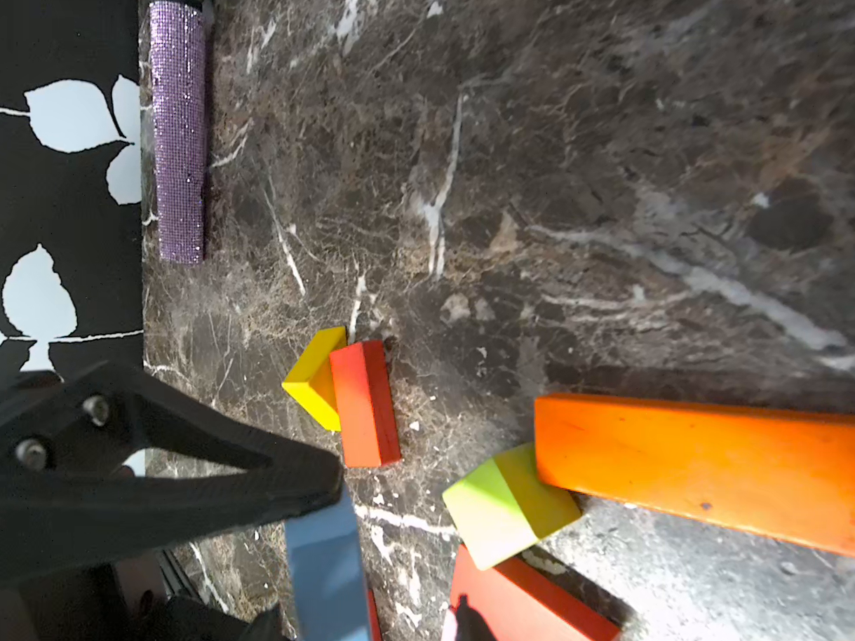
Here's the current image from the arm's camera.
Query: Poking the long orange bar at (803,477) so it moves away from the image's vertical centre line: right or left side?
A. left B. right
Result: A
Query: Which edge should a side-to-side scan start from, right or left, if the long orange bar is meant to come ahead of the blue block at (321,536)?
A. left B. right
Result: B
